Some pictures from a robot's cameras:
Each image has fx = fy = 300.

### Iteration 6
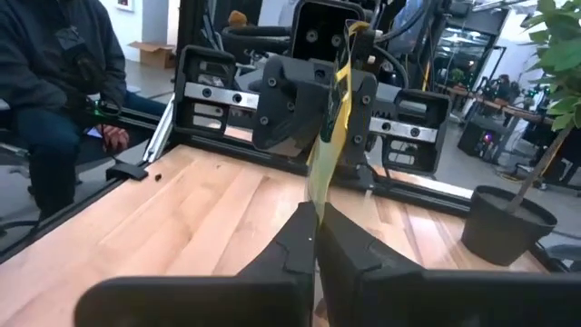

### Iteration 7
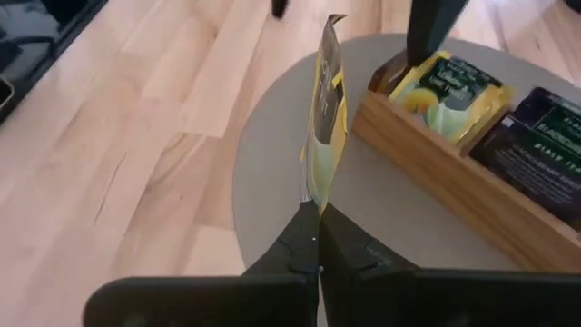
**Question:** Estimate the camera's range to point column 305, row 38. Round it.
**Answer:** ~33 cm

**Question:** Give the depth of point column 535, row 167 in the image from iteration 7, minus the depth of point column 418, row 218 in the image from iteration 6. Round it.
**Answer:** -40 cm

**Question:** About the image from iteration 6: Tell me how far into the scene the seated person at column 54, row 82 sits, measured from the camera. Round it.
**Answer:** ~112 cm

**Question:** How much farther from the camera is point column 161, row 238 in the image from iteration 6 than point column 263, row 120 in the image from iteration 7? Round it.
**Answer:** 10 cm

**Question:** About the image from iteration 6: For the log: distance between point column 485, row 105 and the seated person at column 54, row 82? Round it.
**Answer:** ~526 cm

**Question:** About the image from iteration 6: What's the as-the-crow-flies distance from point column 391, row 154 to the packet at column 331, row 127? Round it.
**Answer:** ~12 cm

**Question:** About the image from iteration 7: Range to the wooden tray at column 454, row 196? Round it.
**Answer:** ~21 cm

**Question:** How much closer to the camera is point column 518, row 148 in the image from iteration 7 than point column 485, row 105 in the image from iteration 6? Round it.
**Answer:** 436 cm

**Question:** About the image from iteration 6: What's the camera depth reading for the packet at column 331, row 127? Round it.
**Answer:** ~11 cm

